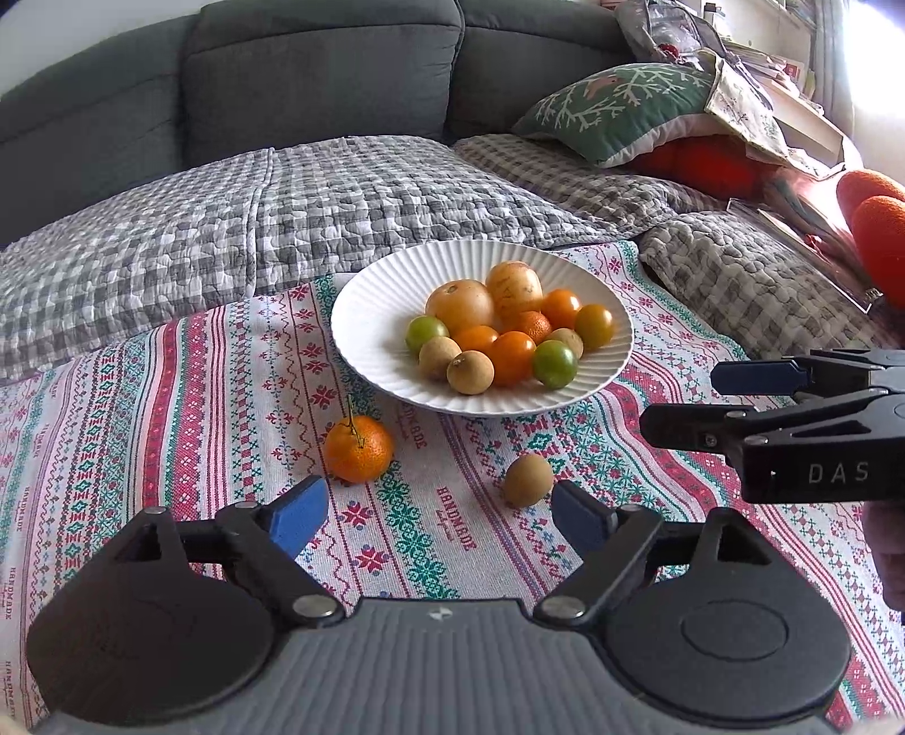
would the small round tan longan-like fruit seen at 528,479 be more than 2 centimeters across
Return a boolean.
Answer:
True
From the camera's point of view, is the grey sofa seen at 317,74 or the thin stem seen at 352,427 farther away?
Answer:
The grey sofa is farther.
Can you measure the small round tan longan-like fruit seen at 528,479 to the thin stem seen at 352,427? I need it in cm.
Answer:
It's about 9.7 centimeters.
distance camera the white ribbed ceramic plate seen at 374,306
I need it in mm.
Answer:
The camera is 313 millimeters from the white ribbed ceramic plate seen at 374,306.
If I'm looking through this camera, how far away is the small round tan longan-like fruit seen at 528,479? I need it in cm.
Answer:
Looks like 21.3 centimeters.
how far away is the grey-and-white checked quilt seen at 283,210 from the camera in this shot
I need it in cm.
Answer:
Close to 39.0 centimeters.
